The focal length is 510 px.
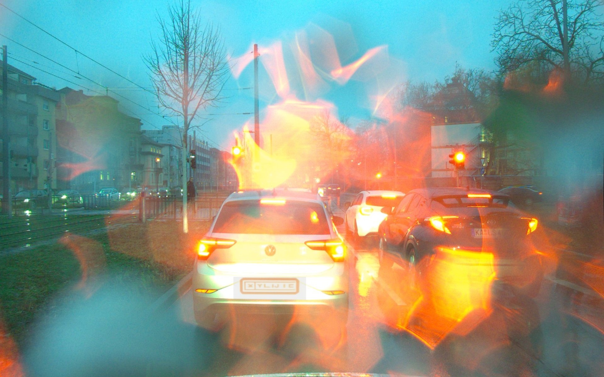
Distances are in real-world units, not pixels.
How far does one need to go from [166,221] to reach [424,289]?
619 inches

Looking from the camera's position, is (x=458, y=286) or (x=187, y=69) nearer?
(x=458, y=286)

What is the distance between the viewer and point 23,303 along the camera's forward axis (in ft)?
20.9

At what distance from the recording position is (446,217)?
269 inches

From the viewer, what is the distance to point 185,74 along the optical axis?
14.5 meters

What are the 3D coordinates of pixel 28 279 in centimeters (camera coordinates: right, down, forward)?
(-431, 139, 786)

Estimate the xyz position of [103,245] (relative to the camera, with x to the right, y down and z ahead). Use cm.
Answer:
(-487, 137, 1217)

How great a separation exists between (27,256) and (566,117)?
13894 mm

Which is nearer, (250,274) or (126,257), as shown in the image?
(250,274)

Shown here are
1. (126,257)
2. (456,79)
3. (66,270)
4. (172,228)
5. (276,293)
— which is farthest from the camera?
(172,228)

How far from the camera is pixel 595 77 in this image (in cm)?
1386

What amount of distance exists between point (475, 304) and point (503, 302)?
34 centimetres

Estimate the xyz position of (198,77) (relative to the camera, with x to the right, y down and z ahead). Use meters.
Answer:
(-3.12, -2.95, 14.57)

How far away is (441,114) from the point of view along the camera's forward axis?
6937 mm

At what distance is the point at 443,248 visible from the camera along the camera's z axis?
6.69 meters

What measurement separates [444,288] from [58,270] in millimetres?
6384

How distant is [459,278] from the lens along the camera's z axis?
21.7 ft

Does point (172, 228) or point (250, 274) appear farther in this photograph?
point (172, 228)

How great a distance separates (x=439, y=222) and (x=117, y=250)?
7.56m

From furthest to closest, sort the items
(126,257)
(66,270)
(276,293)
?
(126,257), (66,270), (276,293)

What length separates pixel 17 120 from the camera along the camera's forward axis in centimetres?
6807

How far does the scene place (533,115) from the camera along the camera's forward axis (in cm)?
1456

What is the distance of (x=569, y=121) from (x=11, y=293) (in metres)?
13.8
